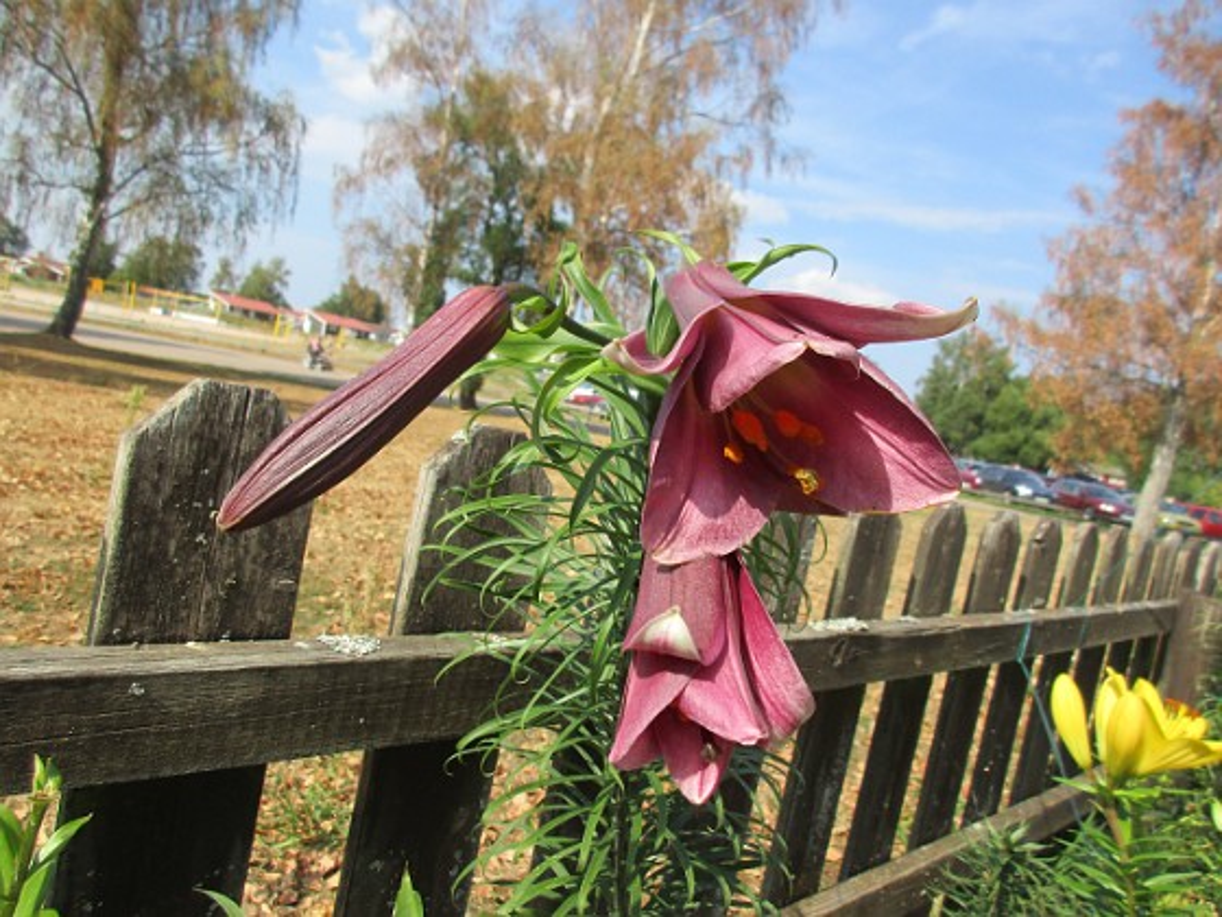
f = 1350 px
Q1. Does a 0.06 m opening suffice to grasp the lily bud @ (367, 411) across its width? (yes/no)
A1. yes

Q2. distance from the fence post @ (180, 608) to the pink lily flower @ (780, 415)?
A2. That's roughly 0.438 m.

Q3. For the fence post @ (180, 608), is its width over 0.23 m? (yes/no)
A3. no

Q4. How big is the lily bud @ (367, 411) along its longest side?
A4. 0.143 m.

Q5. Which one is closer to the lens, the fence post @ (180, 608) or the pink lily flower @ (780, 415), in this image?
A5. I'd say the pink lily flower.

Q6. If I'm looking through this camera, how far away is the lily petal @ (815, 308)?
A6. That's 0.535 m.

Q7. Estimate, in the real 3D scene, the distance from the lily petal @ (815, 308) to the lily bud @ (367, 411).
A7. Roughly 0.180 m in a straight line.

